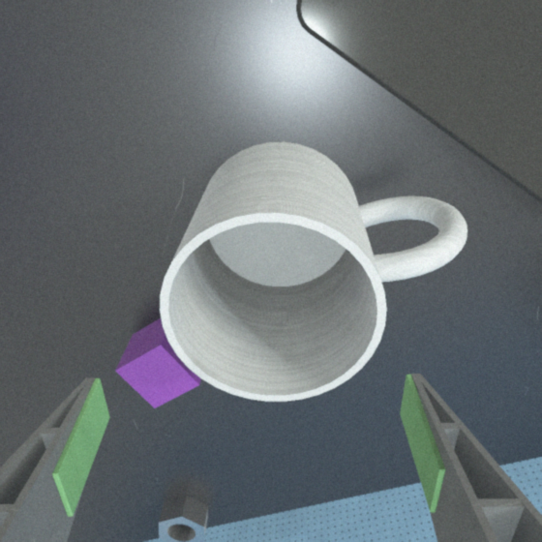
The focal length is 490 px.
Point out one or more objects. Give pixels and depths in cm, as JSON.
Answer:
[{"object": "mug", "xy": [289, 278], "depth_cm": 25.5}, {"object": "cube", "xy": [155, 367], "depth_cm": 25.3}, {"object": "phone", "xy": [451, 69], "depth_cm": 19.9}]

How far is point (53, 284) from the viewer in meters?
0.268

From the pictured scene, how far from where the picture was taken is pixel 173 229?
0.249 metres

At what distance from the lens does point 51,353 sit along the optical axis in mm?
292

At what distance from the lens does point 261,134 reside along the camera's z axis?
0.223 m

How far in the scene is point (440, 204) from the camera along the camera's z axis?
19.4 centimetres

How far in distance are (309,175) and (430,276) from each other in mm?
103

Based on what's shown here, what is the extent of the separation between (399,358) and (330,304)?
82 mm

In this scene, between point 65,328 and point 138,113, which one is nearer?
point 138,113

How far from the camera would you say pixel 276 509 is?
355 mm

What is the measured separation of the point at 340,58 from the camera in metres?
0.206

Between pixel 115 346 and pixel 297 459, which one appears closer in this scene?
pixel 115 346

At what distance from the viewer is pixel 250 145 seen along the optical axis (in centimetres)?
22.6

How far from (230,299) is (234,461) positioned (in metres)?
0.152

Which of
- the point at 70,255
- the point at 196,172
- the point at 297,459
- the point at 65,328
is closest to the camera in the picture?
the point at 196,172

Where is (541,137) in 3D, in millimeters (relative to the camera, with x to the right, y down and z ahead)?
(117, -57, 210)

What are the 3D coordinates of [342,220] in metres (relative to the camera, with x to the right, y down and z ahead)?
(0.024, -0.017, 0.165)

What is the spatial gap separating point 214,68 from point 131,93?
3.9 centimetres
